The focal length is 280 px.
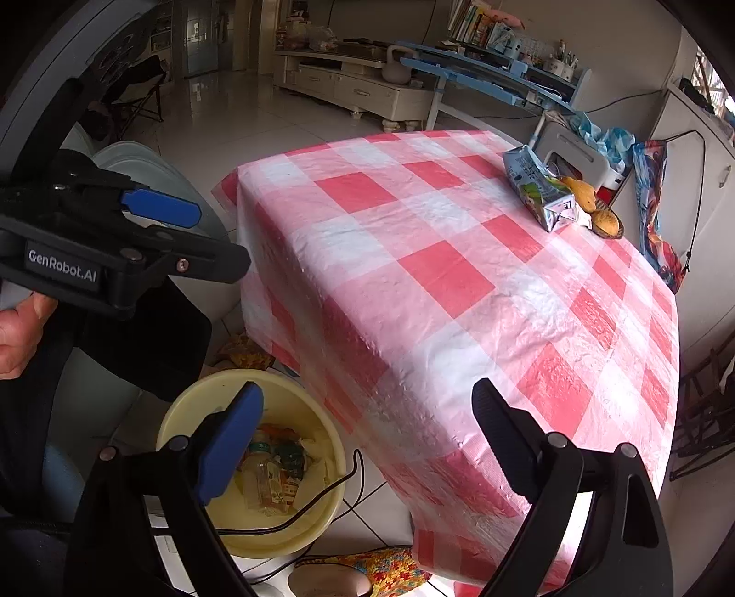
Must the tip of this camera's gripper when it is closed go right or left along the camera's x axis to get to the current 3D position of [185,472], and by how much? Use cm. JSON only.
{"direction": "left", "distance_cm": 5.0}

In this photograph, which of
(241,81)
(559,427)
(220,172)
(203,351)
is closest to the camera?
(559,427)

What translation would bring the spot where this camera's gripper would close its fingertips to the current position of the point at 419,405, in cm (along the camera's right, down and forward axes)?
(2.6, 1.4, 0.9)

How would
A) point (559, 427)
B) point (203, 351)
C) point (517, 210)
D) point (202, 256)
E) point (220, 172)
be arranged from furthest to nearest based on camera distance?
point (220, 172) → point (203, 351) → point (517, 210) → point (559, 427) → point (202, 256)

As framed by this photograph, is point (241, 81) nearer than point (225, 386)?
No

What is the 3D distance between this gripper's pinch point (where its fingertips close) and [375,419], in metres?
0.089

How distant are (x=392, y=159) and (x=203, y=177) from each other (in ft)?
3.552

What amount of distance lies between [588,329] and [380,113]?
63.76 inches

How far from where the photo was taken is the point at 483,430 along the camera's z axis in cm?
9.6

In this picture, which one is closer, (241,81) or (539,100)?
(539,100)

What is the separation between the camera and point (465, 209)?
252 mm

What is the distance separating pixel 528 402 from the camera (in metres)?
0.143

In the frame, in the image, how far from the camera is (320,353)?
0.811 feet

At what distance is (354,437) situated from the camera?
33.8 cm

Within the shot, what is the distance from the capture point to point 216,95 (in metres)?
1.870

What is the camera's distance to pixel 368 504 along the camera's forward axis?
43.5 centimetres

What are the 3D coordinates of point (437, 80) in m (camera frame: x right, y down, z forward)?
(0.395, -1.298, 1.184)

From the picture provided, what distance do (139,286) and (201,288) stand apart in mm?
467

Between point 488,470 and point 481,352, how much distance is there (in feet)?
0.229

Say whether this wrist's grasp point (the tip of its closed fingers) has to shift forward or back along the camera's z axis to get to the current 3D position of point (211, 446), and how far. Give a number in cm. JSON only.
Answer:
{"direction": "back", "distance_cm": 6.3}

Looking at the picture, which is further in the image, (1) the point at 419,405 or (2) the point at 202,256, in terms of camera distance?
(1) the point at 419,405

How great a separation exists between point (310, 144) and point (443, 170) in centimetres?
118.8

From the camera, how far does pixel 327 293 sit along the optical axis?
0.170m

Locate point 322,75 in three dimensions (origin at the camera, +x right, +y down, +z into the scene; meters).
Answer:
(-0.317, -1.645, 1.473)

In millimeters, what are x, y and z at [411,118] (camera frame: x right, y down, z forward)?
(254, -1100, 1362)

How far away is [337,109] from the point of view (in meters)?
1.643

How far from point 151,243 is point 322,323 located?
133mm
